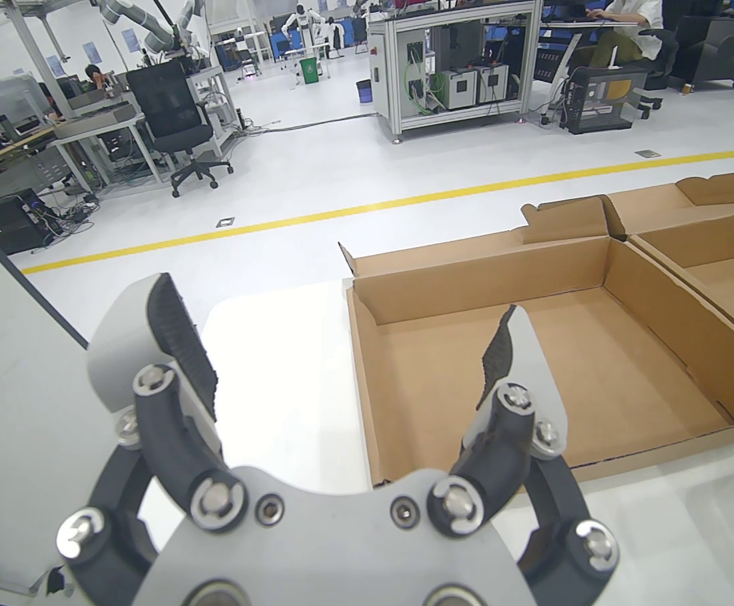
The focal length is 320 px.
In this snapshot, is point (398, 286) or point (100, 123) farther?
point (100, 123)

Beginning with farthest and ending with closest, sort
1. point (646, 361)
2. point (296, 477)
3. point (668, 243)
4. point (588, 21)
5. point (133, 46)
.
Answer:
point (133, 46) > point (588, 21) > point (668, 243) > point (646, 361) > point (296, 477)

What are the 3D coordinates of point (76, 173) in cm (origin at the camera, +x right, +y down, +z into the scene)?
(-292.2, -130.4, 278.2)

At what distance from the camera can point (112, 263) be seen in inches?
77.15

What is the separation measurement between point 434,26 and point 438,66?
31.5cm

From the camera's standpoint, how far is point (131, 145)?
305.8 centimetres

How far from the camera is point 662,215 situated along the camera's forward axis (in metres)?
0.410

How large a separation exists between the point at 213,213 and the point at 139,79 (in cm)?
137.7

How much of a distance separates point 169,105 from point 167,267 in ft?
5.619

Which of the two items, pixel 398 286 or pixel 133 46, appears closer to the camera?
pixel 398 286

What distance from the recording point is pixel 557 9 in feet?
8.141

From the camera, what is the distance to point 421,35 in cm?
250.6

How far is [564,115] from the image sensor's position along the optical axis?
2.734 metres

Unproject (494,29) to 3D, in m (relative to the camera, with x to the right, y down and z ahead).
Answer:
(1.350, -2.860, 3.188)

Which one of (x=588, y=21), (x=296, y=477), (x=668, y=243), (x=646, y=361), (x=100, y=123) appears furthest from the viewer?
(x=100, y=123)

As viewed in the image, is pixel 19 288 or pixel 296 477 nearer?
pixel 296 477

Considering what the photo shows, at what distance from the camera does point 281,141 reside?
3.379 meters

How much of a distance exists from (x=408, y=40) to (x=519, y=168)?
4.672ft

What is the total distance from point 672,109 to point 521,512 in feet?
13.651

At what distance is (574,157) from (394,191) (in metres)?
1.303

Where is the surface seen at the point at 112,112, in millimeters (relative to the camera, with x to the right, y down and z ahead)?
(-2333, -1751, 2545)

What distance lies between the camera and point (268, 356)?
0.400 meters

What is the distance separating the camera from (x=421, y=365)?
35.7cm
